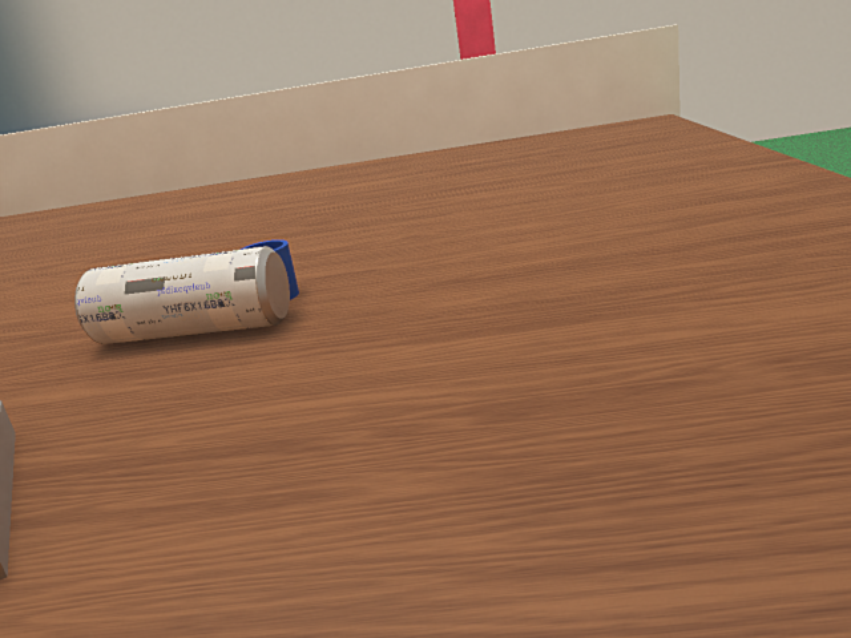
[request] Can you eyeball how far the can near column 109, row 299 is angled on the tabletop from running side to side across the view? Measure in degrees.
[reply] 5 degrees
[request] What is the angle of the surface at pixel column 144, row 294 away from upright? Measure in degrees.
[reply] 27 degrees
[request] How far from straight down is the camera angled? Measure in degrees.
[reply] 68 degrees
